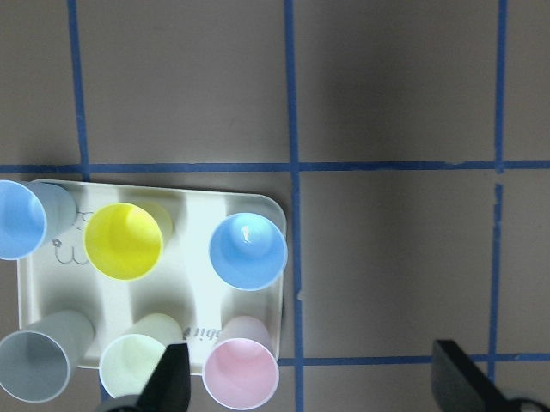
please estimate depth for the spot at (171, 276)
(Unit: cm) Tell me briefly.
47 centimeters or so.

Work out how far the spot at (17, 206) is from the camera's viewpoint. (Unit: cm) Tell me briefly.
Around 43 centimeters.

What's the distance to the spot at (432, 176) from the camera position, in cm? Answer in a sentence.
The camera is 47 centimeters from the spot at (432, 176).

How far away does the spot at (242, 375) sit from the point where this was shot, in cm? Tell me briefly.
45 centimeters, roughly.

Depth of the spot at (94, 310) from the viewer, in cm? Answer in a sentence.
The depth is 47 centimeters.

